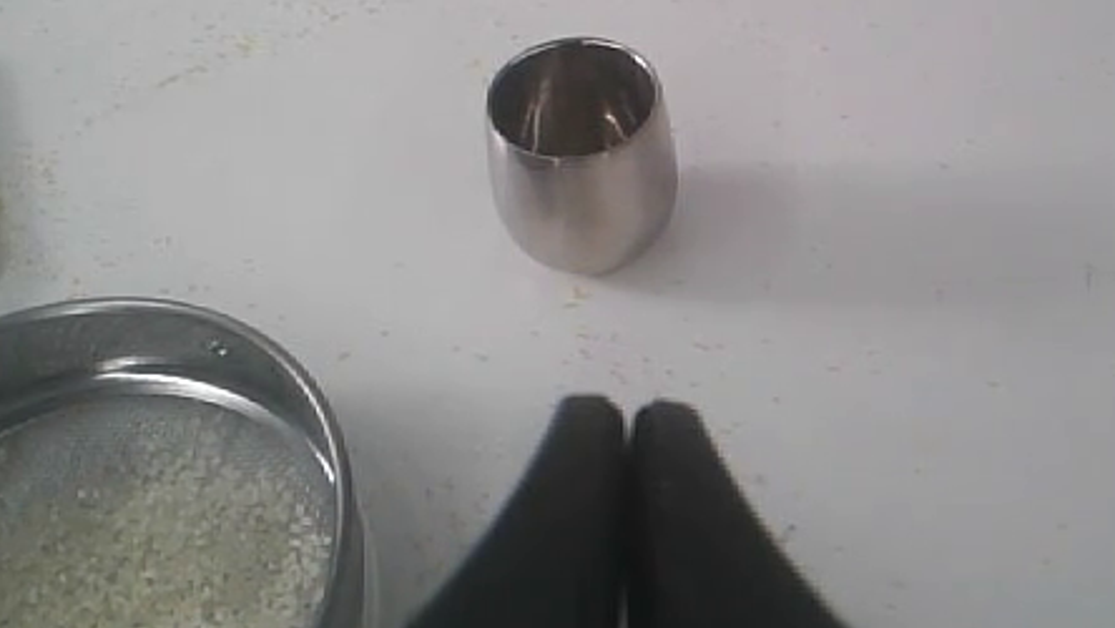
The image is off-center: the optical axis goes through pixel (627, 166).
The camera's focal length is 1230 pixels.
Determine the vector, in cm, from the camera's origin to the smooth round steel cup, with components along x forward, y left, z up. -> 50.2, 2.1, 2.0
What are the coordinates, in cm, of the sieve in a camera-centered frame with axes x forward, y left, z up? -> 47.3, 20.5, -8.5
